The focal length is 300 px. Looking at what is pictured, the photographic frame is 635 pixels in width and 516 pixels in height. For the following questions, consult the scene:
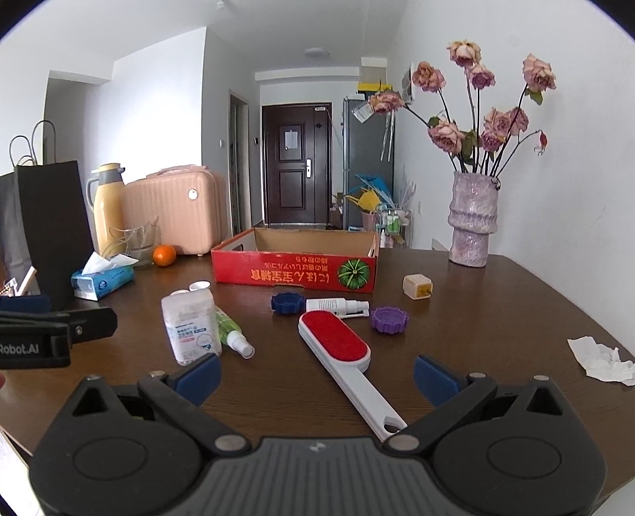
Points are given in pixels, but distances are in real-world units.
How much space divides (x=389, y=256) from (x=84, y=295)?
2.465 feet

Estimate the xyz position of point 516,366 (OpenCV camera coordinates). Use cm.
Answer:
(26.0, 10.5, 31.5)

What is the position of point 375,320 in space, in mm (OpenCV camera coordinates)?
(79, 48, 409)

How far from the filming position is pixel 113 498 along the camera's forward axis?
0.032m

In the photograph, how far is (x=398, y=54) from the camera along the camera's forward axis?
85.41 inches

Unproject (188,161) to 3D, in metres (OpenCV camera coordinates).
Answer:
(-1.333, -1.281, 2.628)

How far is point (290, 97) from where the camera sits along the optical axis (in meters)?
4.164

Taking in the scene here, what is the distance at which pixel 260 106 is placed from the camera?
4.257m

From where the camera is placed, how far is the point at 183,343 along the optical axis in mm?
322

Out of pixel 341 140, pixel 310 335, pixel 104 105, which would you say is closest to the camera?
pixel 310 335

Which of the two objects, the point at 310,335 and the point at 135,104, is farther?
the point at 135,104

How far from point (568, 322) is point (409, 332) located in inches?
13.30

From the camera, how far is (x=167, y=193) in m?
0.685

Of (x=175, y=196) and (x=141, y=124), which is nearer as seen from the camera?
(x=175, y=196)

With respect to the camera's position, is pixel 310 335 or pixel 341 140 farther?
pixel 341 140

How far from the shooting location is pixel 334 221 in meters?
4.535

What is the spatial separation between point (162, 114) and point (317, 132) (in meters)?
2.675

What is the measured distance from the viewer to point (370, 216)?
2.746 m

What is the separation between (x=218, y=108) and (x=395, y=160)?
2097mm

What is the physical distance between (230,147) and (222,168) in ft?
1.448

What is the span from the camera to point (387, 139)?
9.351 feet

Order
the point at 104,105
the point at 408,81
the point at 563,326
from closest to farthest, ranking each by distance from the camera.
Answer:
1. the point at 563,326
2. the point at 408,81
3. the point at 104,105

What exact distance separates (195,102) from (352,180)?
189.4cm
